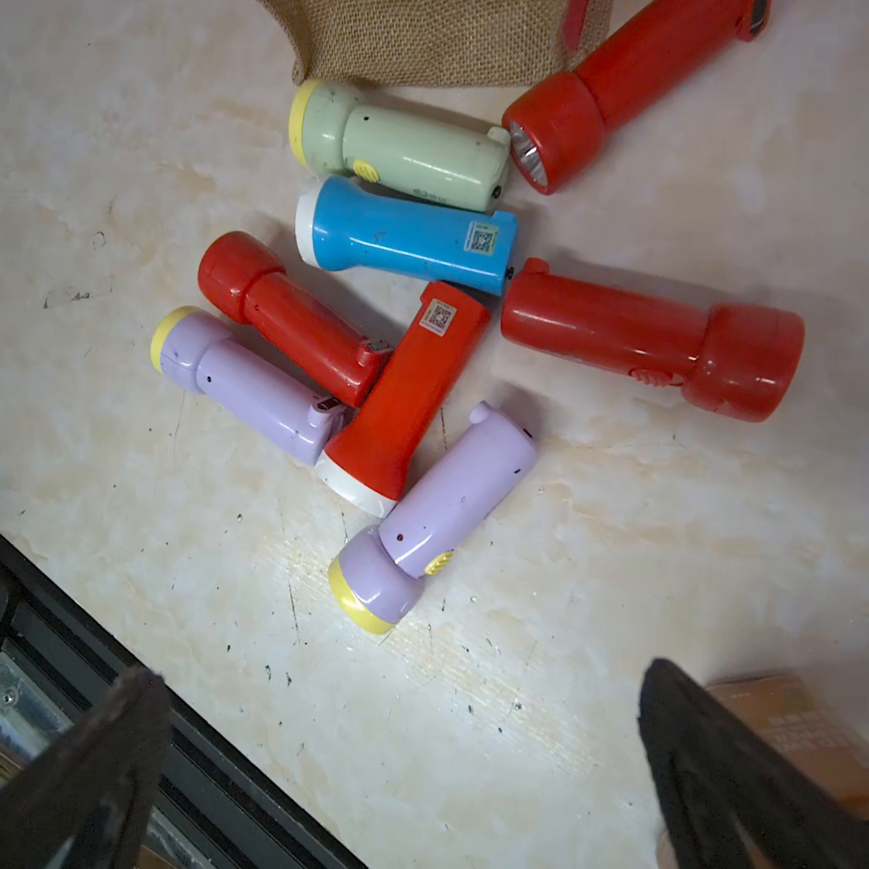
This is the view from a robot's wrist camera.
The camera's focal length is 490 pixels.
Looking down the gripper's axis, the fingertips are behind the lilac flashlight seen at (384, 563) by 4.9 inches.
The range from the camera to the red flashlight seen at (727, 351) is 7.9 inches.
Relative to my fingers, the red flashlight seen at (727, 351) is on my right.
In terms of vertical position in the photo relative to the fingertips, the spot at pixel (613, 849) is further down.
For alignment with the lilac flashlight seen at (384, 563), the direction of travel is left.
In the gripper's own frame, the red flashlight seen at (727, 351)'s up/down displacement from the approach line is 0.8 inches up.
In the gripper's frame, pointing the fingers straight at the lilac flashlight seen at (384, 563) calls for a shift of 0.4 inches left and 3.1 inches down.
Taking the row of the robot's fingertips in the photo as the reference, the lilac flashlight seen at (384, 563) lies above it.
